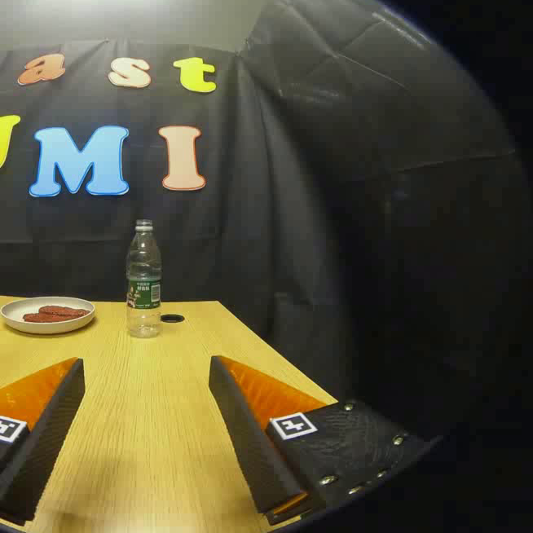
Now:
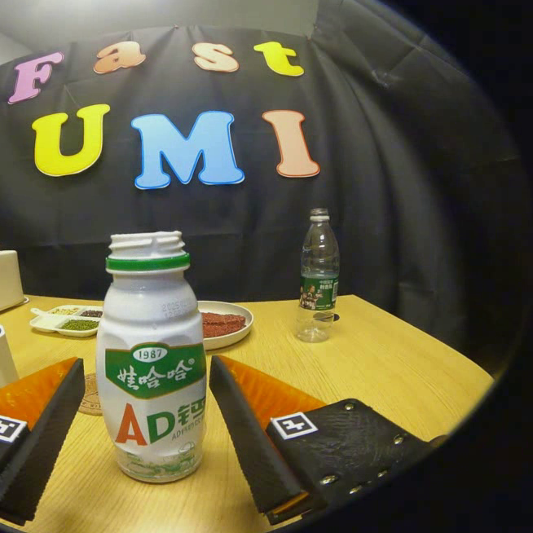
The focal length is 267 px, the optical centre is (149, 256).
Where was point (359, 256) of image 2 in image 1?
[238, 267]
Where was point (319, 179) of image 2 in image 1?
[203, 192]
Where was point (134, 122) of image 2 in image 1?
[37, 134]
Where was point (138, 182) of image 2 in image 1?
[32, 190]
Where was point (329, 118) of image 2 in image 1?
[228, 134]
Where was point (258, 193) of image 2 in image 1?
[141, 204]
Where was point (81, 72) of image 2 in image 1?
[6, 82]
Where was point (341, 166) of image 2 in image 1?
[230, 180]
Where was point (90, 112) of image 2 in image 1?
[3, 122]
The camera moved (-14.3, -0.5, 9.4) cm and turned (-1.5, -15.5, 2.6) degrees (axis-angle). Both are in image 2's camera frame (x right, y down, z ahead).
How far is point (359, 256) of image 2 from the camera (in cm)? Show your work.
Same point in image 1: (238, 267)
Lens distortion: too large to triangulate
Depth by eye: about 65.7 cm
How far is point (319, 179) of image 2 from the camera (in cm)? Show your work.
Same point in image 1: (203, 192)
Lens distortion: too large to triangulate
Depth by eye: about 68.1 cm
